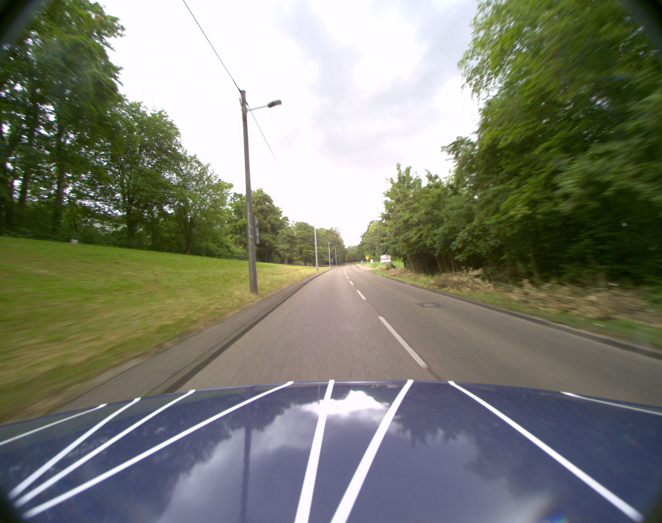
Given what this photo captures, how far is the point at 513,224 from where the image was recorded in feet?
26.7

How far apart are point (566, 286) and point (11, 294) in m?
15.4

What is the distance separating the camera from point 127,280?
8447 mm

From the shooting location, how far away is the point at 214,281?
489 inches

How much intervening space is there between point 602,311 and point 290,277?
67.5 ft

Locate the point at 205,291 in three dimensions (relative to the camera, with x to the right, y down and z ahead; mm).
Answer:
(-5265, 1154, 9679)

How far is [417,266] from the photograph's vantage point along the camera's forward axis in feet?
79.9

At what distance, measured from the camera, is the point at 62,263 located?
795 cm

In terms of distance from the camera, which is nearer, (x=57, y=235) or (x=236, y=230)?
(x=57, y=235)

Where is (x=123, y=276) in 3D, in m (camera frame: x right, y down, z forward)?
(-7.80, 0.46, 8.69)

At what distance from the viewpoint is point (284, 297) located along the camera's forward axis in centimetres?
1109

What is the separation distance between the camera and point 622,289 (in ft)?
20.9

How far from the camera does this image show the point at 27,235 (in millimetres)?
15288

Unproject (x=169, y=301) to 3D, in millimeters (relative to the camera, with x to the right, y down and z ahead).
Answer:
(-5191, 1205, 7430)

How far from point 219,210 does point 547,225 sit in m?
34.6

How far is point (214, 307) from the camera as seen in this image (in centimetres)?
756

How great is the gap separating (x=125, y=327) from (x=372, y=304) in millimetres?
7112

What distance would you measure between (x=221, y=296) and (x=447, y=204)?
13.7 m

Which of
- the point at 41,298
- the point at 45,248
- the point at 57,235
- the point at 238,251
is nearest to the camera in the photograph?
the point at 41,298

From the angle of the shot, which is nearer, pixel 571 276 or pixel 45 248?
pixel 571 276

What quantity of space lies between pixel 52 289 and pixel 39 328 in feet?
8.48

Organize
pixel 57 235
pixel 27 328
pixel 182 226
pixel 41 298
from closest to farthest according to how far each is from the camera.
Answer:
pixel 27 328 < pixel 41 298 < pixel 57 235 < pixel 182 226

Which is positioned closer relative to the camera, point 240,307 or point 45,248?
point 240,307
